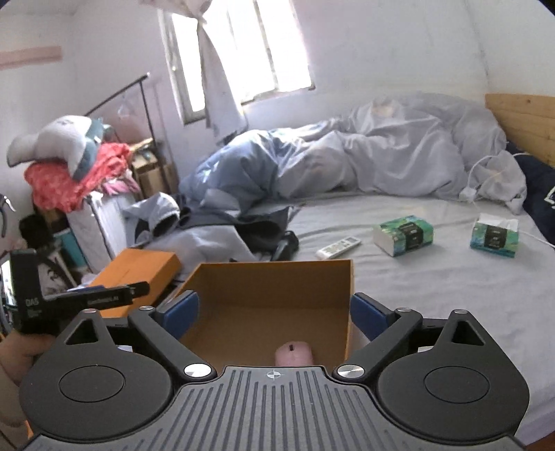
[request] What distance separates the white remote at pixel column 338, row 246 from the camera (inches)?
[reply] The white remote at pixel column 338, row 246 sits about 23.7 in away.
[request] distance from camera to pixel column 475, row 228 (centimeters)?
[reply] That's 44.9 cm.
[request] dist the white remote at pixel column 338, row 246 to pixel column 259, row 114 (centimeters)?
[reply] roughly 107.2 cm
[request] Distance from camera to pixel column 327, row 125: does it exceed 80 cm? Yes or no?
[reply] yes
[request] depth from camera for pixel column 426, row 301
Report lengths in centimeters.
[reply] Roughly 38.4 cm from the viewpoint.
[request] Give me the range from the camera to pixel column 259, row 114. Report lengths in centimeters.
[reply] 137.5 cm.
